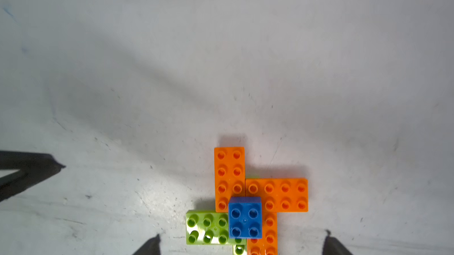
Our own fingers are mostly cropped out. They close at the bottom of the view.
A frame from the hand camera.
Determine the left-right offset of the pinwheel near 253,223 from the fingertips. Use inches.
Right 0.2 inches.

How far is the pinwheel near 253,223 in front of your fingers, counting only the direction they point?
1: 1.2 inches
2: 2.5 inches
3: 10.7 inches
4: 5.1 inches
2

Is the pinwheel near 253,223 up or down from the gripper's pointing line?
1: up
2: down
2

